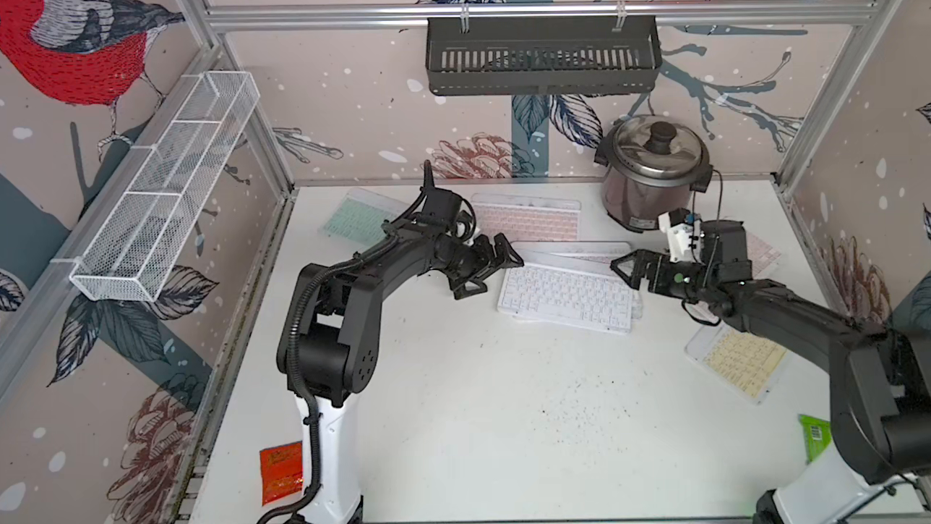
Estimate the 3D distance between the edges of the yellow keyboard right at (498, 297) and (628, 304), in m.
0.249
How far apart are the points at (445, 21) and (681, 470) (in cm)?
84.2
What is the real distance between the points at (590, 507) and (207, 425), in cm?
67.1
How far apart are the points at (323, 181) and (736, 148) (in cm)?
97.6
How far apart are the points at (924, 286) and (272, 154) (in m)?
1.288
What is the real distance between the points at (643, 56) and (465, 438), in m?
0.732
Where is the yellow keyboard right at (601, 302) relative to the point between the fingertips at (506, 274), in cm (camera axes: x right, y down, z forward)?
18.2, 5.5, 1.0
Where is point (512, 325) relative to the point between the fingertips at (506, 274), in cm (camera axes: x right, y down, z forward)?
1.2, 9.8, 1.2
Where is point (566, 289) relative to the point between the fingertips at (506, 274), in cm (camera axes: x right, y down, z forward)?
11.5, 3.1, 1.6
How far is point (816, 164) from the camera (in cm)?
118.1
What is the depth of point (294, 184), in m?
1.269
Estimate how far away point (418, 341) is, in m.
0.975
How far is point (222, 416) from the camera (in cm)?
89.5
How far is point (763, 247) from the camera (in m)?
1.099
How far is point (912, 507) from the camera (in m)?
0.800
